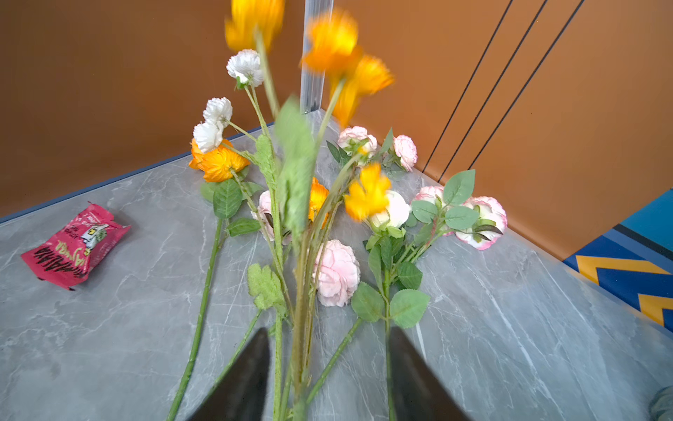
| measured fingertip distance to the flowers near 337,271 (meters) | 0.175 |
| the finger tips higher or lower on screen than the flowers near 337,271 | lower |
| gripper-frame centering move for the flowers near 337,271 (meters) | right by 0.012, down by 0.097 |
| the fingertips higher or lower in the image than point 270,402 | higher |
